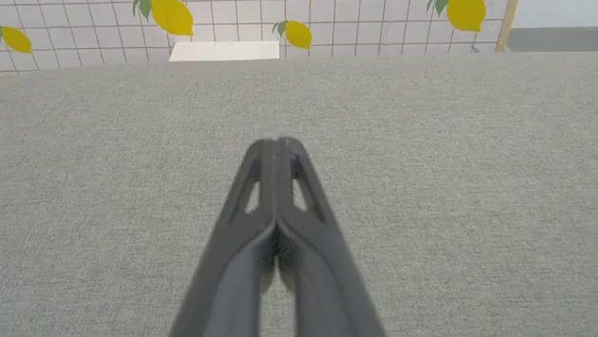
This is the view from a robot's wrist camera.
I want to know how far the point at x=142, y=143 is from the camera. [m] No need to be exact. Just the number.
0.31
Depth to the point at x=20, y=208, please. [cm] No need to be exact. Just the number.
27
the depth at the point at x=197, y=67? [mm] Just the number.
401
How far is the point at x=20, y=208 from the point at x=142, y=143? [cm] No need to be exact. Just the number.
9
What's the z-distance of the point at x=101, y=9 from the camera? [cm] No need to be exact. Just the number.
81
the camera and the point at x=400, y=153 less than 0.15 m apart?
no
